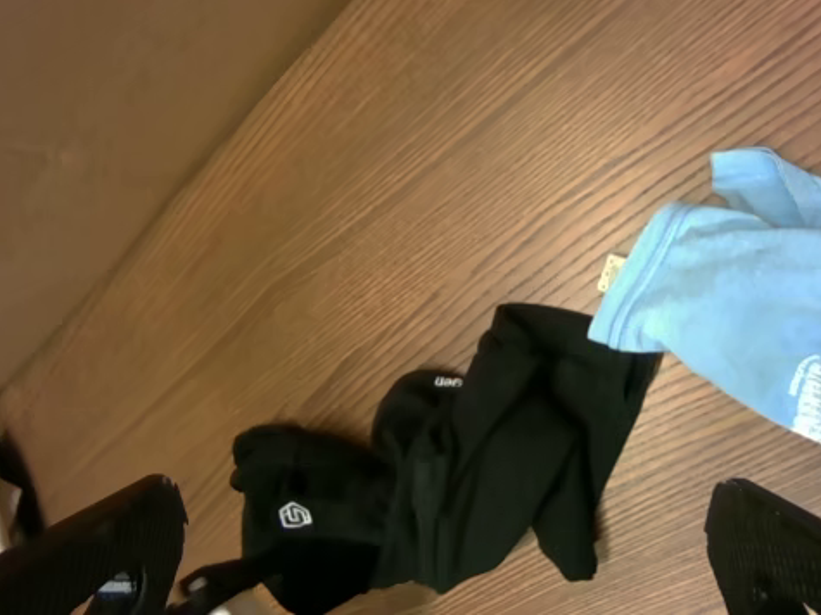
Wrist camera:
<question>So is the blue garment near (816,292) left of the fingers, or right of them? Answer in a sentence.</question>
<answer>In the photo, the blue garment near (816,292) is found to the right of the gripper.</answer>
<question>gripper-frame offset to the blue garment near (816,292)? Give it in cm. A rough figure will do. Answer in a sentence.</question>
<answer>The TCP reaches the blue garment near (816,292) after a tool-frame translation of 20cm right, 5cm down and 20cm forward.</answer>
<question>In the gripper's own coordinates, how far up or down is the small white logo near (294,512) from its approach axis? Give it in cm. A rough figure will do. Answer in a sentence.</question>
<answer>The up/down move of the end effector in its own frame that lines it up with the small white logo near (294,512) is 27cm down.</answer>
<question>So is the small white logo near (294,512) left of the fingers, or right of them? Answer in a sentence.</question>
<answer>In the photo, the small white logo near (294,512) is found to the left of the gripper.</answer>
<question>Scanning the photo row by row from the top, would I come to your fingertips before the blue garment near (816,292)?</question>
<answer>No.</answer>
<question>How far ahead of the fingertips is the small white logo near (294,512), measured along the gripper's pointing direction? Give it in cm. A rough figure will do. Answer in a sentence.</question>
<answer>Depth-wise, along the approach, the small white logo near (294,512) lies in front of the fingers by 26cm.</answer>
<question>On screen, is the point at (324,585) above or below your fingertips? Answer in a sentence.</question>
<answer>The point at (324,585) appears below the fingertips in the image.</answer>
